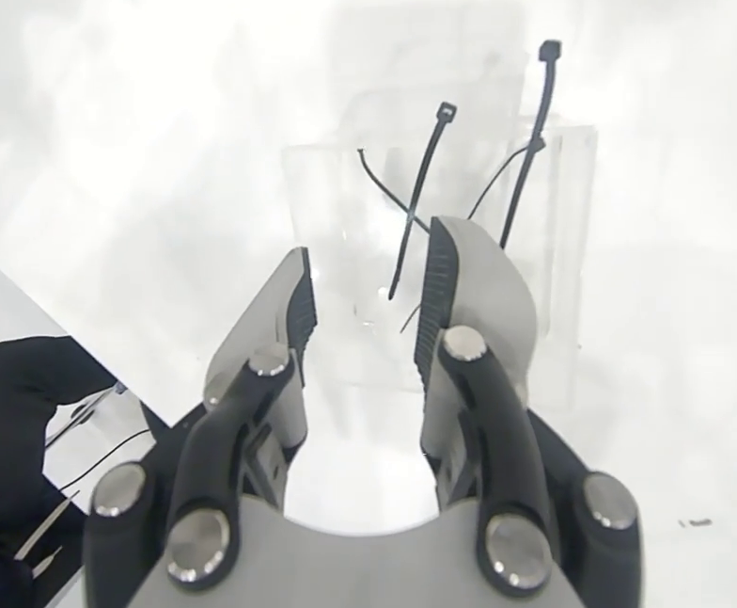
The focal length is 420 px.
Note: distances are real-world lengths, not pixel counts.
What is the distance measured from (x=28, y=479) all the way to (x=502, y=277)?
1.025 metres

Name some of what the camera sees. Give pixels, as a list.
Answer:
- small clear holder (572, 235)
- tallest zip tie (544, 104)

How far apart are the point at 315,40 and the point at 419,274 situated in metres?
0.104

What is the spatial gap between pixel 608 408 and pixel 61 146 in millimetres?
289

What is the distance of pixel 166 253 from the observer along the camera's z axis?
0.216 meters

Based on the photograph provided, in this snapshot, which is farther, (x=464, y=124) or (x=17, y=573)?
(x=17, y=573)

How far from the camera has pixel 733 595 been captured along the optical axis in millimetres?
215

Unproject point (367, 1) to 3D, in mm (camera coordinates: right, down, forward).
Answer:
(0, -110, 137)

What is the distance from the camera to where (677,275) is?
15.5 cm

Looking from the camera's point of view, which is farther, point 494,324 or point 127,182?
point 127,182

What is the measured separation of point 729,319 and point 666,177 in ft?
0.195

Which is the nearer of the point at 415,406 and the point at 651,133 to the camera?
the point at 651,133

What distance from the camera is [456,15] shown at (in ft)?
0.436

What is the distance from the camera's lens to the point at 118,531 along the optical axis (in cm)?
6.9

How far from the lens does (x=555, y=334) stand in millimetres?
179

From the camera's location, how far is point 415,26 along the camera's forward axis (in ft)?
0.451

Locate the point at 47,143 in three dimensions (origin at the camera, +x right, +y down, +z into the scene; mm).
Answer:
(-166, -84, 204)

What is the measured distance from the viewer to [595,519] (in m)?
0.068
